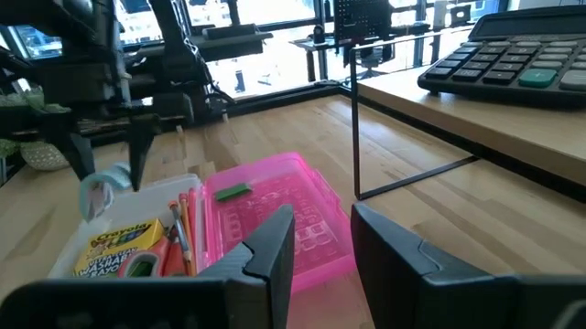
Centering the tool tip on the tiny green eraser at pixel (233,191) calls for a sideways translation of 100 millimetres to the left.
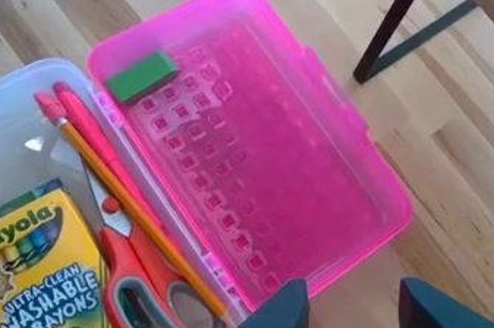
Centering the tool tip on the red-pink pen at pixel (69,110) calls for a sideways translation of 170 millimetres to the left.
